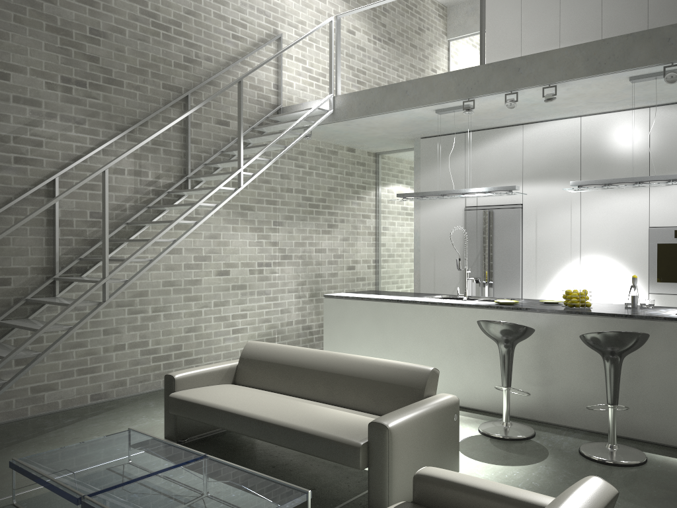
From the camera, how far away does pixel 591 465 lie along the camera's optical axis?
4.04 meters

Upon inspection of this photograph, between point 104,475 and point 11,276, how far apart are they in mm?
2621

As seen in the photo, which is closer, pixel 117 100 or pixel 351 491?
pixel 351 491

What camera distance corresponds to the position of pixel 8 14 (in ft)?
16.4

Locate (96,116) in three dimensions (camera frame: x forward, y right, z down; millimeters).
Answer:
(5628, -2326, -1317)

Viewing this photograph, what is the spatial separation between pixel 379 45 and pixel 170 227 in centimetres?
552

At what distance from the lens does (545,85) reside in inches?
213

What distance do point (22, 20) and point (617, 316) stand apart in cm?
558

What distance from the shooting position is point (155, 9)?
6.13 meters

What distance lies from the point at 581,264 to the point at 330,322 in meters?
2.91

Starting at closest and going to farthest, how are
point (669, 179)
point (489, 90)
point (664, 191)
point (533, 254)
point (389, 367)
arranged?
point (389, 367), point (669, 179), point (489, 90), point (664, 191), point (533, 254)

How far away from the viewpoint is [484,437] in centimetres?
463

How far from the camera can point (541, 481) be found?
376 cm

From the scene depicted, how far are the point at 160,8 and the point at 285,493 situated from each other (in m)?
5.23

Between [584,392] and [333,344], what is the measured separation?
266 cm

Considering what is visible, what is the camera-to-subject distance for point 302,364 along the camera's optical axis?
14.6ft

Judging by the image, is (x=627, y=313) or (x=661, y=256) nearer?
(x=627, y=313)

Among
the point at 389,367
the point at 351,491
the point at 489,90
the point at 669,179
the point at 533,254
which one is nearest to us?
the point at 351,491

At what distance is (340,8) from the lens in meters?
8.50

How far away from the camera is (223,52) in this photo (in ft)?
22.4

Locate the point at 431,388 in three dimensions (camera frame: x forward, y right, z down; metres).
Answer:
(3.83, 0.61, 0.88)

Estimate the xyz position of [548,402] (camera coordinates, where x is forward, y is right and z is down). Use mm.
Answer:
(4973, 1780, 1259)

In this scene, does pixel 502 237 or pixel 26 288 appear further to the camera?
pixel 502 237
